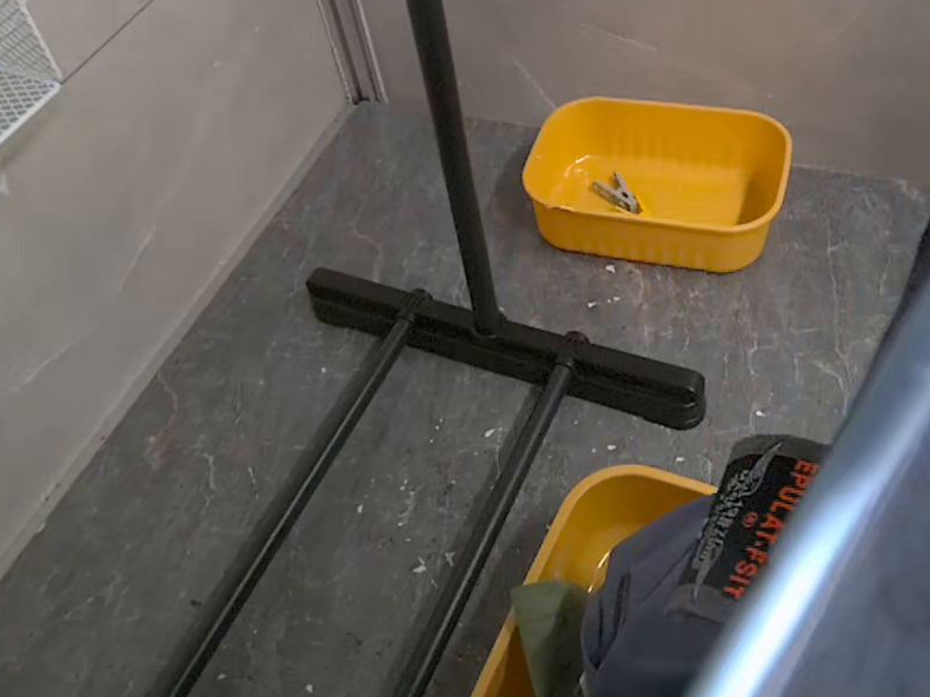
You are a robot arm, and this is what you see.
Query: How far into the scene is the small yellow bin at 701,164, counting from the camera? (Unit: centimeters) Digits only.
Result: 83.1
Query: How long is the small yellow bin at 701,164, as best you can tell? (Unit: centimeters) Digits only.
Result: 25.7
